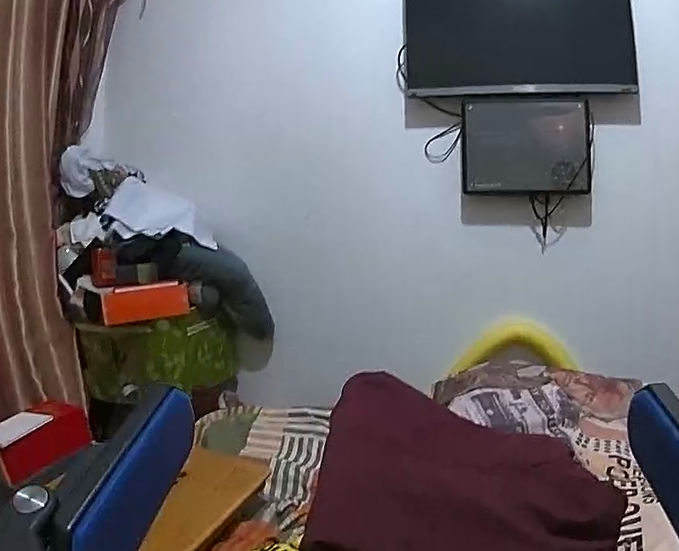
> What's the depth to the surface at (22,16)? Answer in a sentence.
The distance between the lens and the surface at (22,16) is 144 cm.
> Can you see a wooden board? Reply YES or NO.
YES.
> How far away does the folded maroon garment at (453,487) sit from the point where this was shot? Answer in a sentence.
The range from the camera to the folded maroon garment at (453,487) is 40 cm.
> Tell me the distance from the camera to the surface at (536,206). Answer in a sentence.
The surface at (536,206) sits 152 cm from the camera.
